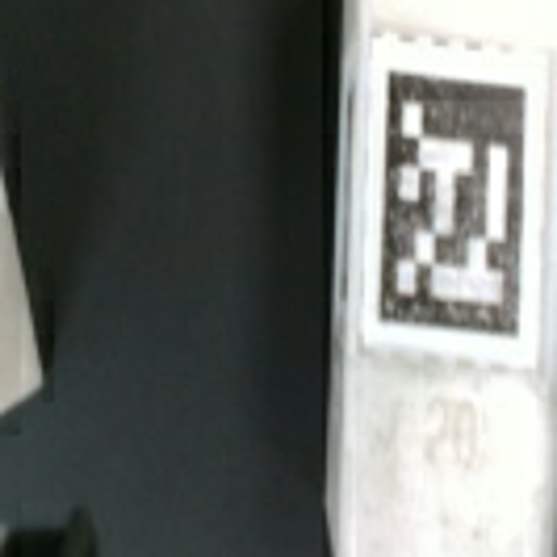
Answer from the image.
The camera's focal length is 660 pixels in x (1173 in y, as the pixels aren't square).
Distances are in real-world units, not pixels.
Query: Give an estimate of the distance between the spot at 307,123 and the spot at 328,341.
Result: approximately 2.3 centimeters
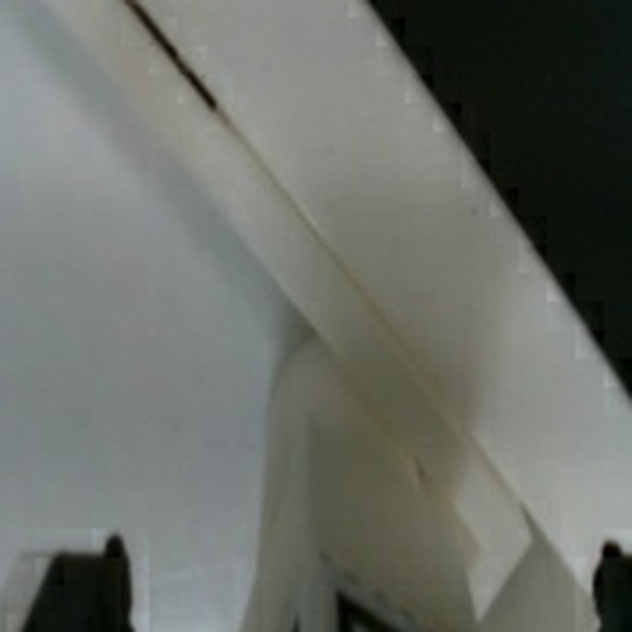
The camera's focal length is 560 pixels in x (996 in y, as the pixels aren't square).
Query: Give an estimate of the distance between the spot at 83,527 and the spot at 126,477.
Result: approximately 1.2 centimeters
